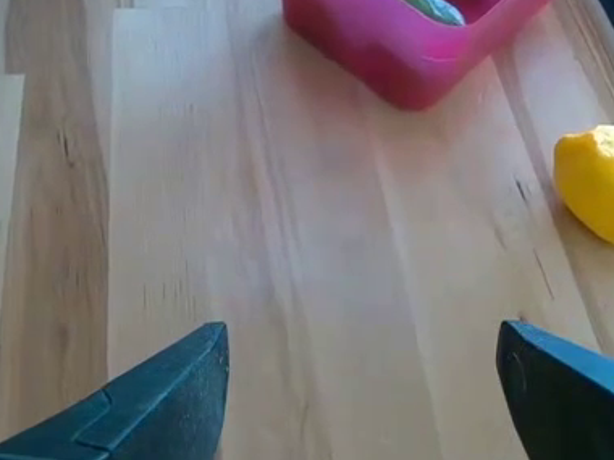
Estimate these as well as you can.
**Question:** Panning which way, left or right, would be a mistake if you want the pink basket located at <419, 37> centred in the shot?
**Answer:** left

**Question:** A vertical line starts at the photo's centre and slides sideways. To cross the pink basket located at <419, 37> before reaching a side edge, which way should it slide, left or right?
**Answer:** right

